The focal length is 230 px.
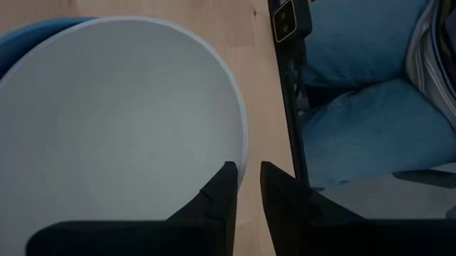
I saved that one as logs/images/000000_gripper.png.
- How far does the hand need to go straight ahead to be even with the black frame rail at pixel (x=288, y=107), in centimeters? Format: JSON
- {"value_cm": 22.3}
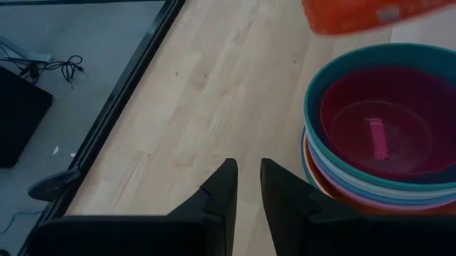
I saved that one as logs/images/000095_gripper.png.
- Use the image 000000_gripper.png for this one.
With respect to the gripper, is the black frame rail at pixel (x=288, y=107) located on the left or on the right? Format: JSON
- {"value": "right"}
